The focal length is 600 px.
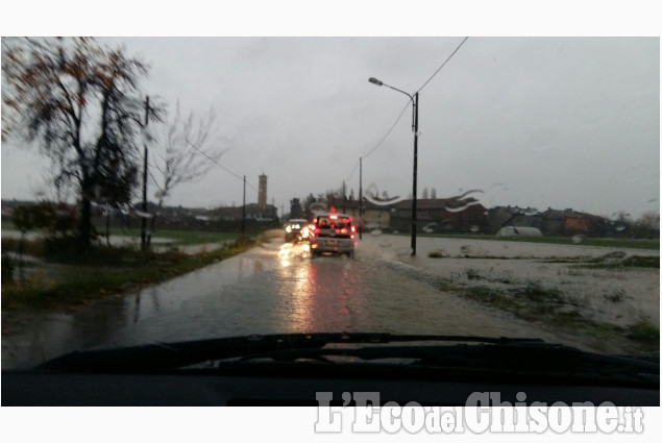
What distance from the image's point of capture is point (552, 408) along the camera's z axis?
3734mm

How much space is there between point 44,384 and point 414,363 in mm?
2477

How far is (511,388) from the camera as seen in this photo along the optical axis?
157 inches

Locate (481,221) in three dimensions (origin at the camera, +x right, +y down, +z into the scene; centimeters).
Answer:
(389, 0, 1559)

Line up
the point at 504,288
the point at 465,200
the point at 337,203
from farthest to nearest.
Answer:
the point at 337,203 > the point at 465,200 > the point at 504,288

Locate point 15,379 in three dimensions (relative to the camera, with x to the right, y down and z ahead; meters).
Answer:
(-2.11, 1.06, 4.01)

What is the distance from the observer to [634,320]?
8.85m

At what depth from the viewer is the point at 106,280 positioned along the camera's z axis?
33.1 ft

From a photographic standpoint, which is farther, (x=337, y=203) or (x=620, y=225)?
(x=337, y=203)

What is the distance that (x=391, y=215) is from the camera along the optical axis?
2516 centimetres

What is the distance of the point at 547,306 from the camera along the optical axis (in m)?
9.97

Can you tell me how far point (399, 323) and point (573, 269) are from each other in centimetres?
1070

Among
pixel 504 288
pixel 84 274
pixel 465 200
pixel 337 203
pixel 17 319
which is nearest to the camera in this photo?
pixel 17 319

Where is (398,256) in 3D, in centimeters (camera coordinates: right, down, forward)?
(236, 123, 2094)

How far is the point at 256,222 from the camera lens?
73.3 ft

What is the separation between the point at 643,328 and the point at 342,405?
19.6ft

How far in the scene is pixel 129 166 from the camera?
7762 millimetres

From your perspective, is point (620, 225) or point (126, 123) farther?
point (620, 225)

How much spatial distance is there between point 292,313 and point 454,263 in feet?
36.5

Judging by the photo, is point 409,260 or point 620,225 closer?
point 620,225

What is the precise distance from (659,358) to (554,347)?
137 centimetres

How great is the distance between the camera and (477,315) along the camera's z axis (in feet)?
28.0

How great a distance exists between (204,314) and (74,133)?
2.71 metres
